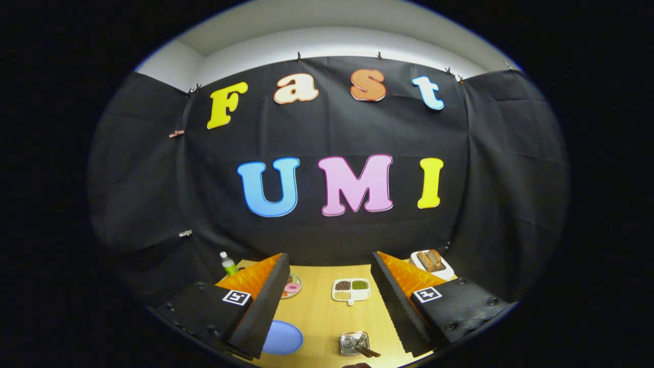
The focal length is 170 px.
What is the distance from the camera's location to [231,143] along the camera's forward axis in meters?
0.679

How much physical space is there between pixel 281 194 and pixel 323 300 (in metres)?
0.553

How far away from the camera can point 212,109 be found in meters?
0.635

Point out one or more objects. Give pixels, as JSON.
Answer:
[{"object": "round blue plate", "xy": [282, 338]}]

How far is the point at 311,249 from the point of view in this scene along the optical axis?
782 mm

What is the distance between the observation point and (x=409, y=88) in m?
0.604

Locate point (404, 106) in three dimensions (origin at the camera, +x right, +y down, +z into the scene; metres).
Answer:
(0.348, -0.453, 0.629)

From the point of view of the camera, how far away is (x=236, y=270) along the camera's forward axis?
60.2 centimetres

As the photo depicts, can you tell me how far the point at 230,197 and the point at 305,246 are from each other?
0.470m

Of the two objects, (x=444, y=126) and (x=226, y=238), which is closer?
(x=444, y=126)

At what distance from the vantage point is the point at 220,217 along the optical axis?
29.99 inches

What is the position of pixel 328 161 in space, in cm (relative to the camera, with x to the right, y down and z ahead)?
(-0.6, -14.2, 69.1)

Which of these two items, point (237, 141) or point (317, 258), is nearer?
point (237, 141)

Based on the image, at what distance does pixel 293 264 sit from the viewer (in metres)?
0.809

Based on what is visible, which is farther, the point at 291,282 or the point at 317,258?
the point at 317,258

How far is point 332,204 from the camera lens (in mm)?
730

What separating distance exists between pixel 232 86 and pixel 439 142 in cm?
112.8

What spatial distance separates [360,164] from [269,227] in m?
0.543
